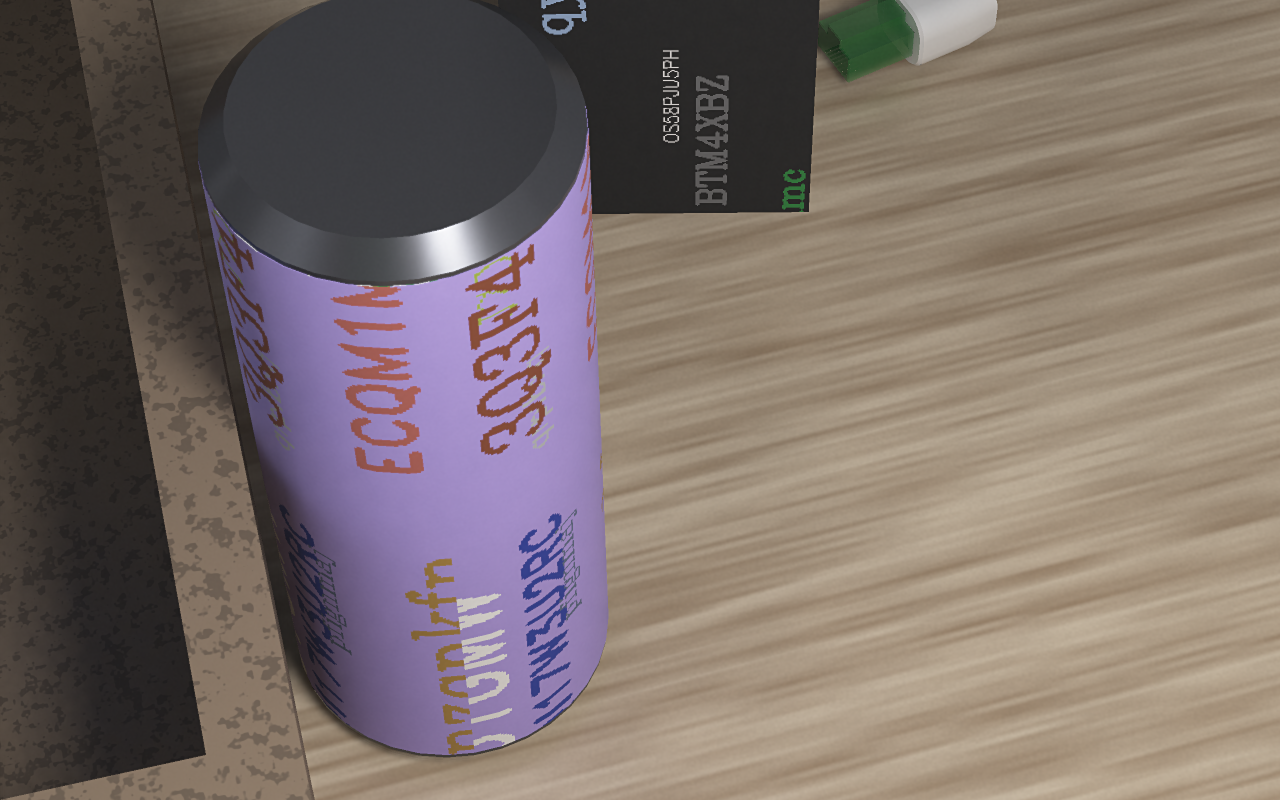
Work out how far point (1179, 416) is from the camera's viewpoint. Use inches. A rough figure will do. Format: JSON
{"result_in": 21}

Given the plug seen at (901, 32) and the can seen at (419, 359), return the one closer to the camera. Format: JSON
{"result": "can"}

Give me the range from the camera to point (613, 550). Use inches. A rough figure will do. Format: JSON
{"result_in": 20}

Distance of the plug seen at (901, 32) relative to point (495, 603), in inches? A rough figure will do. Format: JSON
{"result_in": 7}

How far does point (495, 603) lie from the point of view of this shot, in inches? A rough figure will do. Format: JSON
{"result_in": 18}

